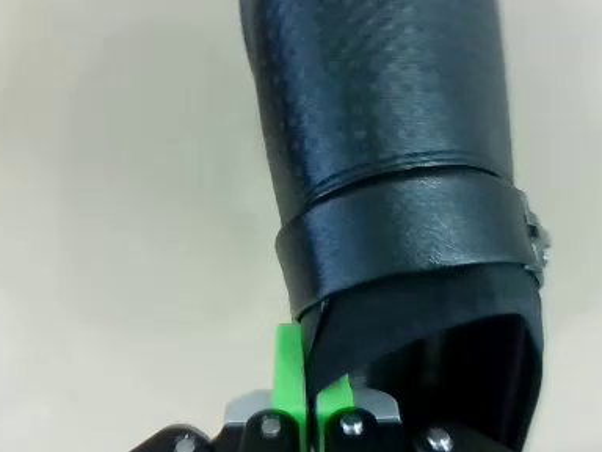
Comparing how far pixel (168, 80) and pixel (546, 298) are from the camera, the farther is pixel (546, 298).
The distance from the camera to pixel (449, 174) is 11.5 centimeters.
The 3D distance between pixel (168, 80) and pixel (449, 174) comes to 19.9 centimeters.
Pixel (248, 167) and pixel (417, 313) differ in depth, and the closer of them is pixel (417, 313).
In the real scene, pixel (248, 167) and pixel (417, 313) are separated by 19.6 centimeters, point to point.
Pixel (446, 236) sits 11.2 centimeters from the camera.
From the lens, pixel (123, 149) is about 29.1 centimeters away.
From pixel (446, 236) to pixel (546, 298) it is 24.9 centimeters.
